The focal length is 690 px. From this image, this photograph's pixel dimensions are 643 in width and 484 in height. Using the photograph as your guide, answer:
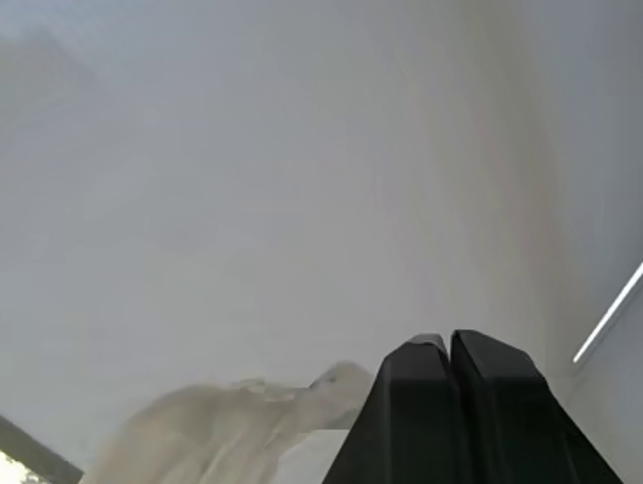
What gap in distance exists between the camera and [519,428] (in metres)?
0.069

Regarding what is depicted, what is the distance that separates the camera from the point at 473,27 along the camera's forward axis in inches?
31.76

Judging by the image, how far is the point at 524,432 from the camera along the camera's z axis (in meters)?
0.069

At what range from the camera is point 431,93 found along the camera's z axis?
79.9 cm

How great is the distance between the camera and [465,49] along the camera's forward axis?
31.78 inches

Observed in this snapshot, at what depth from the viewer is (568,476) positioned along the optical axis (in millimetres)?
64

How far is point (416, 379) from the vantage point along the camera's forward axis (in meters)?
0.078

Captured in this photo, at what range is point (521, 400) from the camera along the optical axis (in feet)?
0.238
